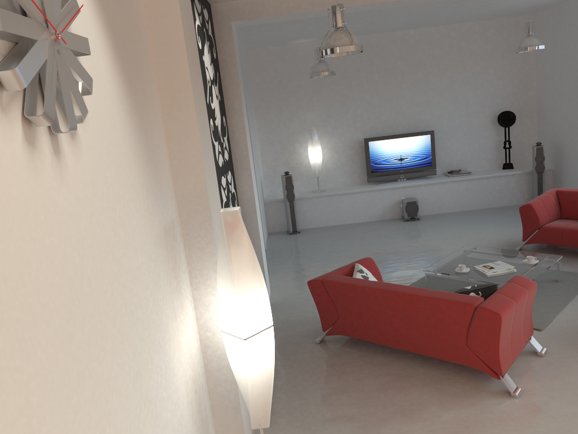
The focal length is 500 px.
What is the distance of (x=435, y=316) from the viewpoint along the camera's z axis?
3.94 m

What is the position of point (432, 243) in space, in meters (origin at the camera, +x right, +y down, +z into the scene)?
(2.24, 0.41, 7.83)

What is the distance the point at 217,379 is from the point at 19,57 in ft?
8.00

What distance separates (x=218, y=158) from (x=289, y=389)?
2.21 meters

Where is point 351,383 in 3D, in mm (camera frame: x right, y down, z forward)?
(526, 1395, 4187)

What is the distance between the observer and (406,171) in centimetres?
987

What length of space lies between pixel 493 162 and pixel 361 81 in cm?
311

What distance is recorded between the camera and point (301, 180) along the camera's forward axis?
10181 millimetres

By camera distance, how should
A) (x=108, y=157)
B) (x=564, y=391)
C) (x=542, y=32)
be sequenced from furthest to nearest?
(x=542, y=32), (x=564, y=391), (x=108, y=157)

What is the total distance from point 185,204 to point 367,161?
23.6 feet

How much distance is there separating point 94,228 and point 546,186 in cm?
956

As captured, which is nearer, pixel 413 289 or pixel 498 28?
pixel 413 289

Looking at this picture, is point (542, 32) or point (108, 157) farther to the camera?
point (542, 32)

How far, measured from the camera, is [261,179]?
9498mm

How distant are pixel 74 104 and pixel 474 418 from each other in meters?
3.29

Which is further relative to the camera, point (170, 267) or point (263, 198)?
point (263, 198)

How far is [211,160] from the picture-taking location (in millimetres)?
3313

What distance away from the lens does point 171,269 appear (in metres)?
2.79

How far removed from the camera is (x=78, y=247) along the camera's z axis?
67.0 inches

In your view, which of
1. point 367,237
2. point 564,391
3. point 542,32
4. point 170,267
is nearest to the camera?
point 170,267

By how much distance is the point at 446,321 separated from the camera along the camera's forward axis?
389cm

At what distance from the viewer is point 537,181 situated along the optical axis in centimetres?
921

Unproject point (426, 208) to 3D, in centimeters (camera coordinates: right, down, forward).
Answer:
(265, -17, 966)
